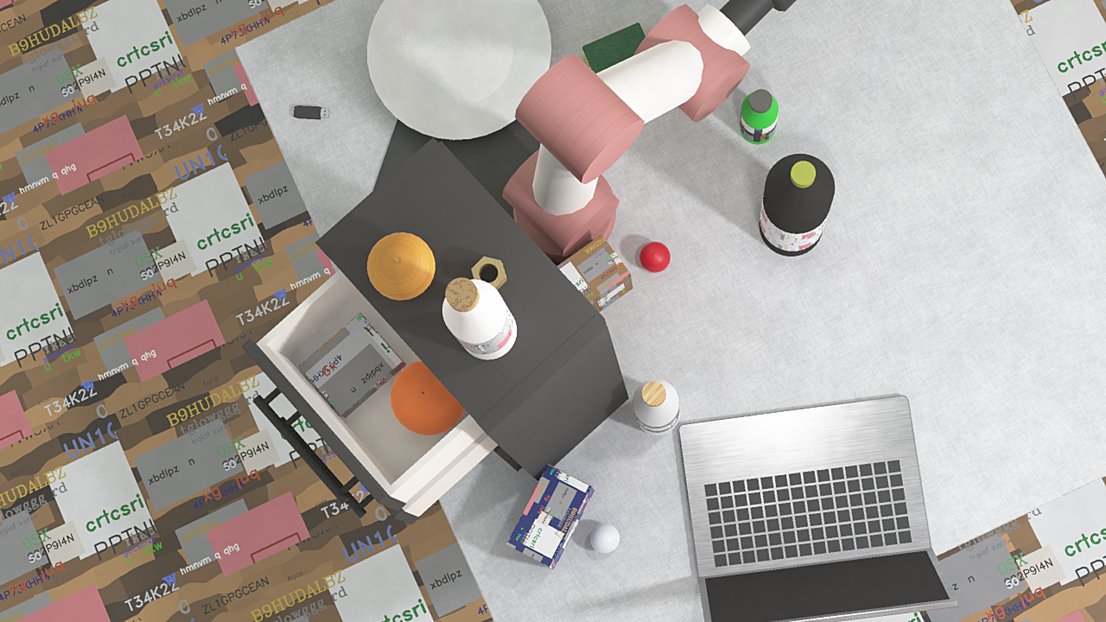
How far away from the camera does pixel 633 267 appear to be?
2.66 meters

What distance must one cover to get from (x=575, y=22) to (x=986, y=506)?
87.9 centimetres

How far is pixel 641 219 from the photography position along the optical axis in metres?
2.67

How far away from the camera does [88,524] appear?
130.44 inches

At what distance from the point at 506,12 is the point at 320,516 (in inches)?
39.92

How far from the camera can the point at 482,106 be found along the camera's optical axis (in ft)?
8.86

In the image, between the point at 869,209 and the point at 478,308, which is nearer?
the point at 478,308

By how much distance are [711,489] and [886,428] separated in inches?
9.80

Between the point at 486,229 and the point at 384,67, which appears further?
the point at 384,67

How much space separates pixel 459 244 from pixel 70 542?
1552 mm

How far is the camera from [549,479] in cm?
254.0

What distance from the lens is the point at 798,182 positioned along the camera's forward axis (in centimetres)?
234.5

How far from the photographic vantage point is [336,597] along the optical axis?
3.26 meters

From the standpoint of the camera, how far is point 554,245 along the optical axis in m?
2.56

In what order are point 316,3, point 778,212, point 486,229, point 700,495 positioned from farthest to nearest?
1. point 316,3
2. point 700,495
3. point 778,212
4. point 486,229

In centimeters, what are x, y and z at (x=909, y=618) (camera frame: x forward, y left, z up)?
(318.6, -59.1, -50.9)

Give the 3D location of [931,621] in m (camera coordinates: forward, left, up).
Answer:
(3.182, -0.626, -0.514)
